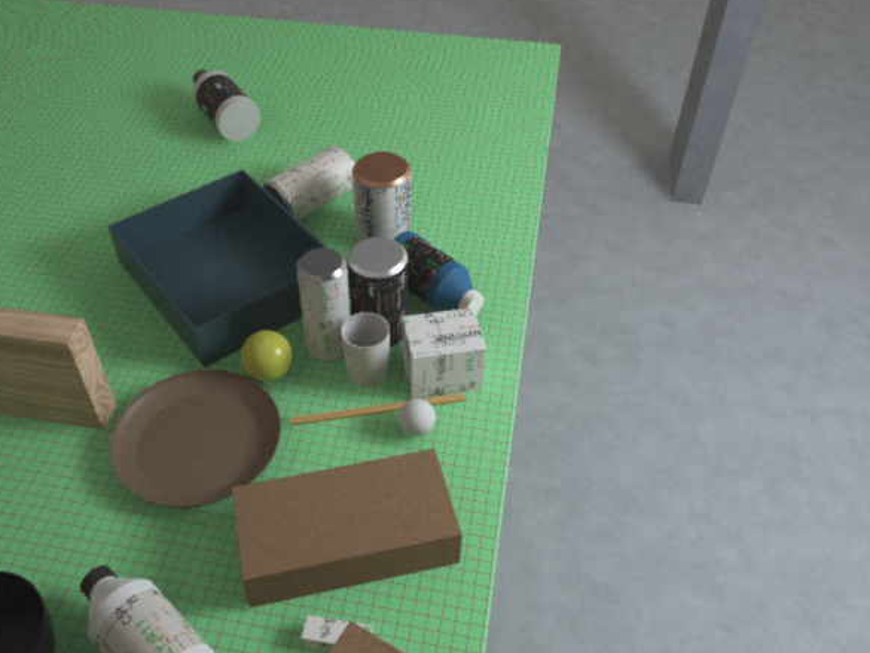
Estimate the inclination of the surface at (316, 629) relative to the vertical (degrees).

~90°

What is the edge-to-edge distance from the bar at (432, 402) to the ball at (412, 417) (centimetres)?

~1.2cm

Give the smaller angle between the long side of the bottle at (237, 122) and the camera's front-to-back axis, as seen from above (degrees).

~35°

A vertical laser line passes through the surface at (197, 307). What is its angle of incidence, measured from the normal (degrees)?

~0°

